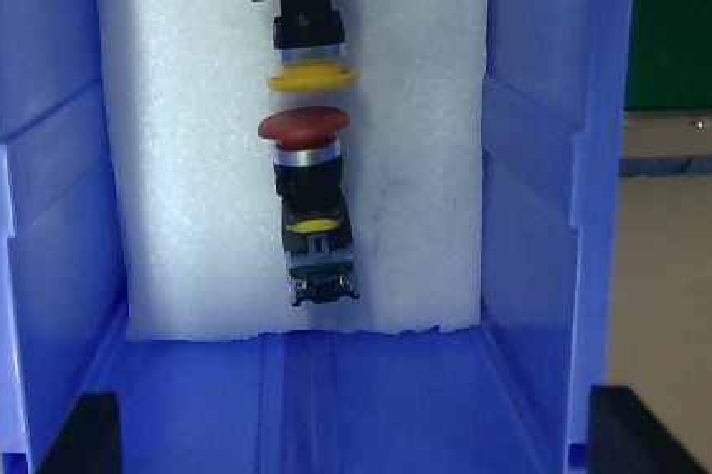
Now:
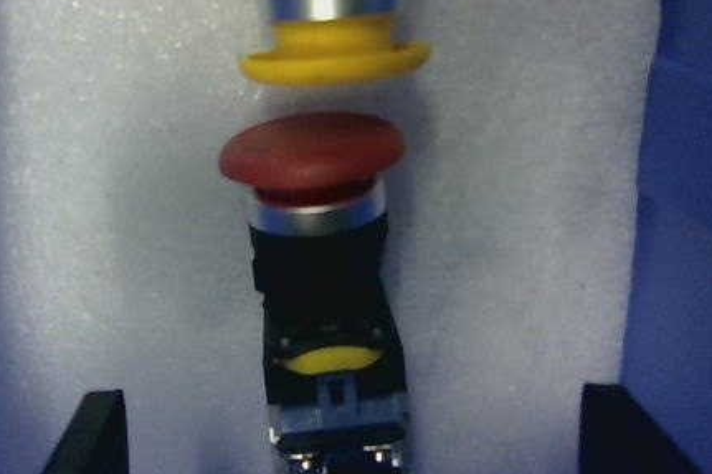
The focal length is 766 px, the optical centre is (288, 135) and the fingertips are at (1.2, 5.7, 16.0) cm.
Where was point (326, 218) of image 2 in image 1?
[311, 156]
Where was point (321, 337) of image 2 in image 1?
[309, 215]
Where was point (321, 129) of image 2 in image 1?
[308, 113]
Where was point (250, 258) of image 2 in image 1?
[274, 180]
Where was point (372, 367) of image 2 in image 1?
[335, 230]
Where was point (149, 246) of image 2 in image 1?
[220, 182]
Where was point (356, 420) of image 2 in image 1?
[328, 260]
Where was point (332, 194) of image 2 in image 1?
[314, 143]
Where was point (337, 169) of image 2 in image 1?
[316, 131]
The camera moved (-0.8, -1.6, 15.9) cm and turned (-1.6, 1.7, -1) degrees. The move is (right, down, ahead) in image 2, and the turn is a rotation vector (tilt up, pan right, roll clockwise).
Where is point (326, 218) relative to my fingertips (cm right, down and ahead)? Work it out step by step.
In image 1: (311, 156)
Lens distortion: small
Without the rotation = (311, 156) rotated by (1.6, -1.7, 1) degrees = (288, 135)
Shift in y = 135 - 218 = -83 px
Pixels from centre = 135 - 135 = 0 px
Depth = (focal length * move down - pixels from centre * move ahead) / shift = (766 * (-1.6) - 0 * 15.9) / (-83) = (-1225.6 - 0) / (-83) = -1225.6 / (-83) = 14.8 cm
Right of the camera = (x - centre x) * depth / focal length = (326 - 288) * 14.8 / 766 = 0.7 cm
Down from the camera = (y - centre y) * depth / focal length = (218 - 135) * 14.8 / 766 = 1.6 cm
Offset = (right, down, depth) - fingertips = (0.7, 1.6, 14.8) - (1.2, 5.7, 16.0) = (-0.5, -4.1, -1.2) cm
Is that point where the fingertips would close? no
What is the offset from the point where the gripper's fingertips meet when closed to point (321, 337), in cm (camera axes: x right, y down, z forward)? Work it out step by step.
In image 1: (309, 215)
Lens distortion: small
Without the rotation = (309, 215) rotated by (1.6, -1.7, 1) degrees = (285, 194)
Shift in y = 194 - 337 = -143 px
Pixels from centre = 194 - 135 = 59 px
Depth = (focal length * move down - pixels from centre * move ahead) / shift = (766 * (-1.6) - 59 * 15.9) / (-143) = (-1225.6 - 938.1) / (-143) = -2163.7 / (-143) = 15.1 cm
Right of the camera = (x - centre x) * depth / focal length = (321 - 288) * 15.1 / 766 = 0.7 cm
Down from the camera = (y - centre y) * depth / focal length = (337 - 135) * 15.1 / 766 = 4.0 cm
Offset = (right, down, depth) - fingertips = (0.7, 4.0, 15.1) - (1.2, 5.7, 16.0) = (-0.5, -1.7, -0.9) cm
Is that point where the fingertips would close? no
